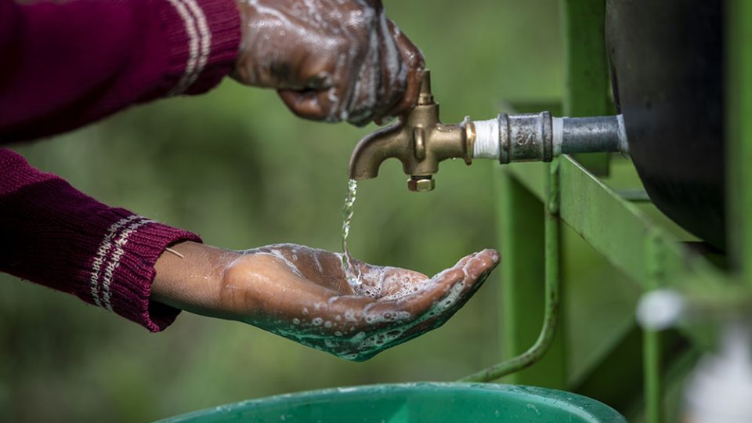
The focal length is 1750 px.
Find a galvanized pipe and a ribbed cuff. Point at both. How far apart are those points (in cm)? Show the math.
Galvanized pipe: pixel (546, 137), depth ≈ 119.3 cm
Ribbed cuff: pixel (127, 266), depth ≈ 123.3 cm
Difference across the image ≈ 30.5 cm
Depth difference = 123.3 - 119.3 = 4.0 cm
Straight-line distance = √(difference across the image² + depth difference²) = √(30.5² + 4.0²) = 30.8 cm
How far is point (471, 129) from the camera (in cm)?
118.2
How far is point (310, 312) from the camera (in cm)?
115.3
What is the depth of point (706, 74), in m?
1.017
